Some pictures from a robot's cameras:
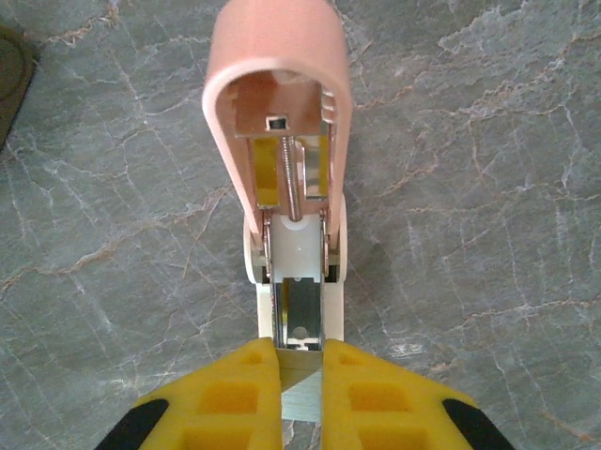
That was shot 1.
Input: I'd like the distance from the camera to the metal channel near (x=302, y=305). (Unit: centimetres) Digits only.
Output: 10.6
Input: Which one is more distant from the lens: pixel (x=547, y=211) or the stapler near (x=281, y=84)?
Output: pixel (x=547, y=211)
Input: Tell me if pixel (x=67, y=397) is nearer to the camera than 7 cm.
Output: No.
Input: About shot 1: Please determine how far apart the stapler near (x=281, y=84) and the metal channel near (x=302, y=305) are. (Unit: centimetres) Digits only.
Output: 6.8
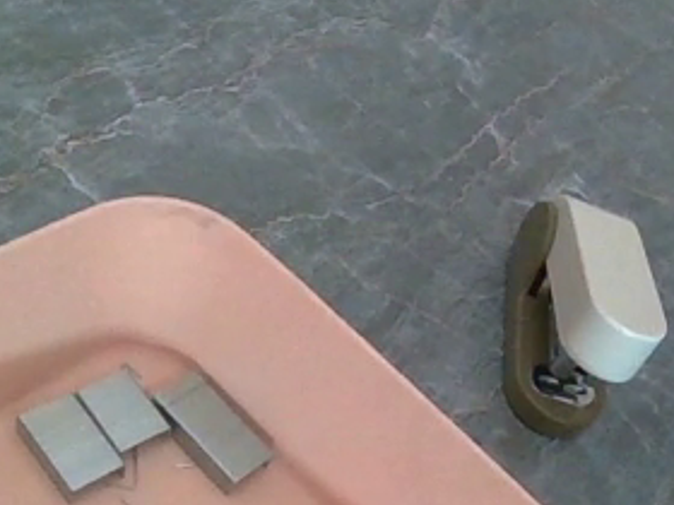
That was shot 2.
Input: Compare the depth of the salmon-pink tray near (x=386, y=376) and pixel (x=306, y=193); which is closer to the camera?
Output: salmon-pink tray near (x=386, y=376)
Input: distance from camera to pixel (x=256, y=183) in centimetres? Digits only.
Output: 26.7
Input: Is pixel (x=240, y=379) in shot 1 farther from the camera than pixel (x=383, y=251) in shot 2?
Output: No.
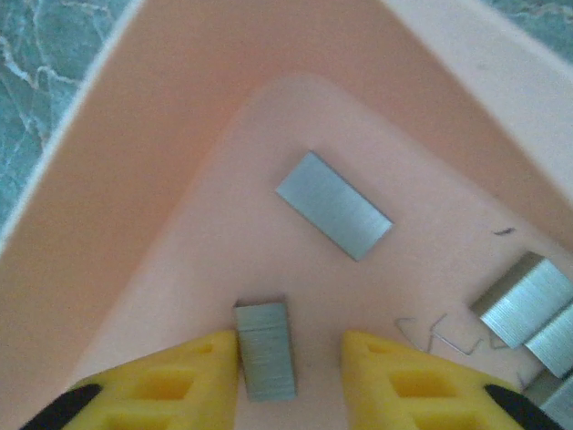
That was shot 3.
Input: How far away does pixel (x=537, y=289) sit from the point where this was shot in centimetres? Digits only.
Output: 8.1
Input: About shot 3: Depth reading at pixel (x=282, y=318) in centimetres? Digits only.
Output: 8.8
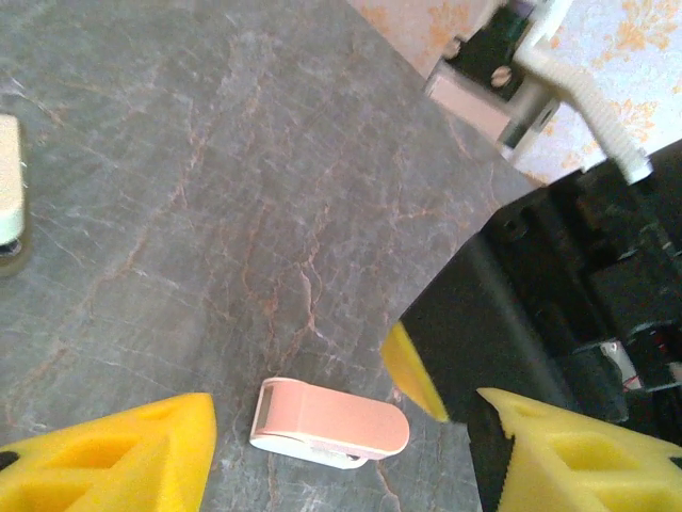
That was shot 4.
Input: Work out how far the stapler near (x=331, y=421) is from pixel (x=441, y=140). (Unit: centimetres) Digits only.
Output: 31.8
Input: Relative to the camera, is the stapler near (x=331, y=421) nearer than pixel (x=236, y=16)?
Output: Yes.
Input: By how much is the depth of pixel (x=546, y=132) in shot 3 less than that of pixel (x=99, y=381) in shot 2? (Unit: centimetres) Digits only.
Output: 15.7
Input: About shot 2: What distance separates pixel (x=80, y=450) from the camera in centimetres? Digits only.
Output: 19.3
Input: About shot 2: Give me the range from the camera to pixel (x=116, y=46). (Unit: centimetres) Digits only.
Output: 28.4
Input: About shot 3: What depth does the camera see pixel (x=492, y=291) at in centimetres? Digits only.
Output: 8.5
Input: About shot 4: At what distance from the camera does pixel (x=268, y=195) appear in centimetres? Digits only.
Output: 26.1
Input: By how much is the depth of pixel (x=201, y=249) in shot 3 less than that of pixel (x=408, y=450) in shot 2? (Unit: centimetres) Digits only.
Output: 9.5
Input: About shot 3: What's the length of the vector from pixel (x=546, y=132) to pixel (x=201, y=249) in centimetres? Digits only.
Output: 7.3
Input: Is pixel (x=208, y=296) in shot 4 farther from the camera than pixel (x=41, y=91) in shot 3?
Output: Yes.
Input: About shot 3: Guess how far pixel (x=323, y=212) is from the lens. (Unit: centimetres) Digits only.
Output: 8.1
